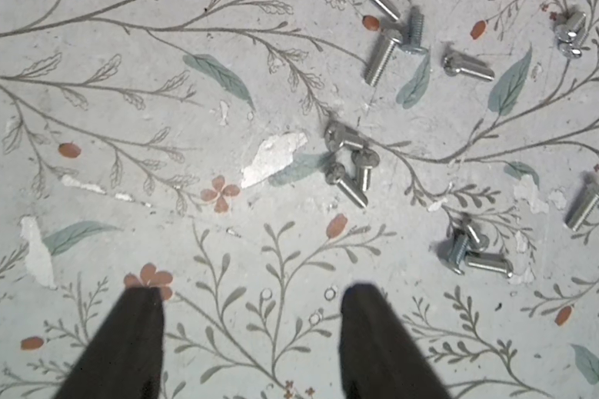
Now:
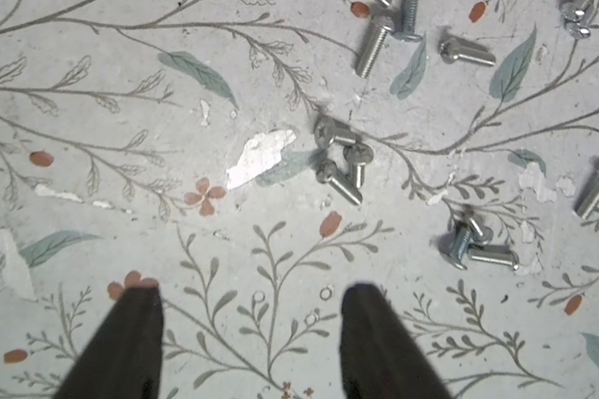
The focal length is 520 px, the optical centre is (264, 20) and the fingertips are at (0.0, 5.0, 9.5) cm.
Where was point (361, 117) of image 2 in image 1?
[369, 124]
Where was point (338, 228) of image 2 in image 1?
[344, 230]
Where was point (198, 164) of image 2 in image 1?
[215, 162]
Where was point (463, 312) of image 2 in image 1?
[459, 318]
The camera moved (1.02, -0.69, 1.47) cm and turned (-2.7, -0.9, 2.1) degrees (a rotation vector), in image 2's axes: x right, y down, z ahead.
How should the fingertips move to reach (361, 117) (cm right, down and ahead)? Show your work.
Same point in image 1: (369, 124)
Lens distortion: small
Corrected for the turn = (369, 124) rotated by (2.7, 0.9, -2.1) degrees = (380, 95)
Parallax in y = 95 - 117 = -22 px
Pixels from centre = 95 - 20 = 75 px
Depth = (focal length * move down - pixels from centre * move ahead) / parallax = (520 * (-0.69) - 75 * 1.47) / (-22) = (-358.8 - 110.25) / (-22) = -469.05 / (-22) = 21.3 cm
Right of the camera: about 4.0 cm
Down from the camera: about 3.7 cm
Offset = (right, down, depth) - fingertips = (4.0, 3.7, 21.3) - (0.0, 5.0, 9.5) = (4.0, -1.3, 11.8) cm
Between the fingers? no
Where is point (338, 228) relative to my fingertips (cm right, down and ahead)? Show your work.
Same point in image 1: (344, 230)
Lens distortion: small
Corrected for the turn = (344, 230) rotated by (2.7, 0.9, -2.1) degrees = (358, 199)
Parallax in y = 199 - 228 = -29 px
Pixels from centre = 199 - 20 = 179 px
Depth = (focal length * move down - pixels from centre * move ahead) / parallax = (520 * (-0.69) - 179 * 1.47) / (-29) = (-358.8 - 263.13) / (-29) = -621.93 / (-29) = 21.4 cm
Right of the camera: about 3.1 cm
Down from the camera: about 8.0 cm
Offset = (right, down, depth) - fingertips = (3.1, 8.0, 21.4) - (0.0, 5.0, 9.5) = (3.1, 3.0, 11.9) cm
Between the fingers? no
